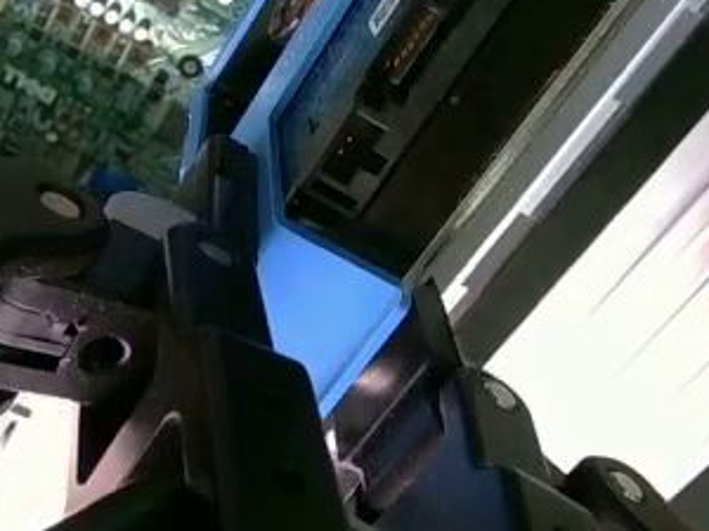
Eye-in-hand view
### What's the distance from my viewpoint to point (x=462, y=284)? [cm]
Approximately 32.1 centimetres.

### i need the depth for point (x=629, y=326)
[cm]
Approximately 53.8 centimetres.

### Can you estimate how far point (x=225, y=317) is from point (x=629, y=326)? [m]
Approximately 0.465 metres.

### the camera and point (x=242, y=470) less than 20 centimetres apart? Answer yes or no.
Yes.

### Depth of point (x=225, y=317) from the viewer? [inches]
Approximately 4.1 inches.

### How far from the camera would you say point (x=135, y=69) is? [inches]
Approximately 17.0 inches.

